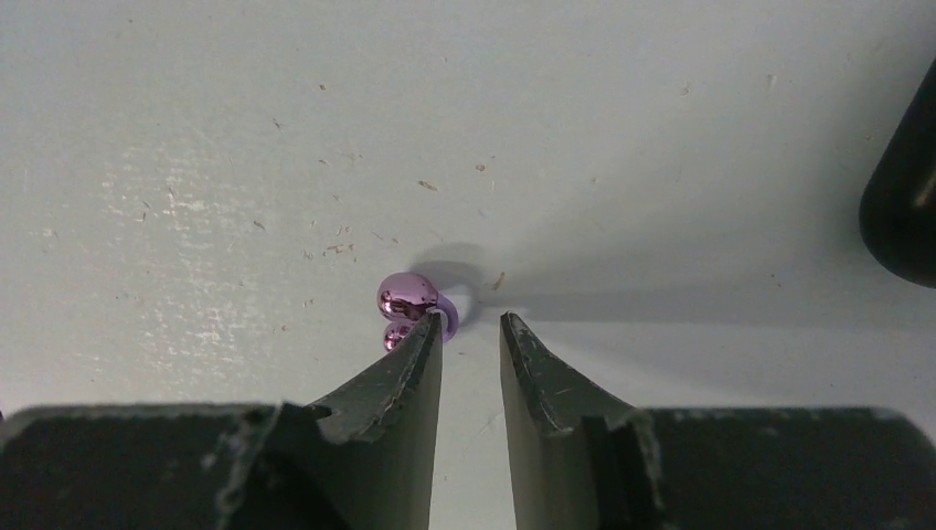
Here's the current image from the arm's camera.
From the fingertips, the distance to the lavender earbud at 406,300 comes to 2 centimetres.
